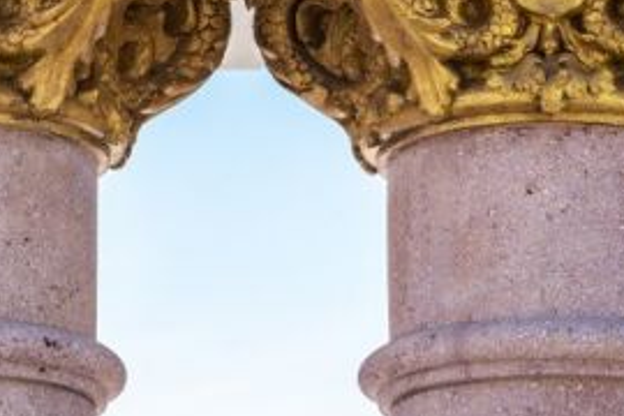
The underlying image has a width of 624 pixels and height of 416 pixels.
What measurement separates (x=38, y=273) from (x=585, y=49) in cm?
206

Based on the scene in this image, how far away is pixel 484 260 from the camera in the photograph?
14.1m

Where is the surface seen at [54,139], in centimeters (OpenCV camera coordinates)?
(-91, -24, 1432)

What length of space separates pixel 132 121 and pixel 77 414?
4.41 feet

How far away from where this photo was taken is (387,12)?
46.8ft

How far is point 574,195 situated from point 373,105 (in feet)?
2.98

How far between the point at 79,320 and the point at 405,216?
1.22m

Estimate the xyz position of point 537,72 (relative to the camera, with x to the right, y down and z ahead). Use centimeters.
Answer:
(78, -47, 1414)

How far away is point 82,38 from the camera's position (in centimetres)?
1420

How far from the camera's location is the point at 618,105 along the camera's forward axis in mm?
14191

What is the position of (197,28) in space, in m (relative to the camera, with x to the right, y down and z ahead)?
(-0.43, -0.67, 15.16)

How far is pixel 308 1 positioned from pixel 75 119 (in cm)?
123

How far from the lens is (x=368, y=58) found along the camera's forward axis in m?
14.7

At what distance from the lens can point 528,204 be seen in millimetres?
14123

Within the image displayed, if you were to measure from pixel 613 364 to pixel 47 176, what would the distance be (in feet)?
6.84

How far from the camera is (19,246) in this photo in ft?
46.2

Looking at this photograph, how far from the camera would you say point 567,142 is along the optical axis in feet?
46.6

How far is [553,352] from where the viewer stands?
13.9 meters
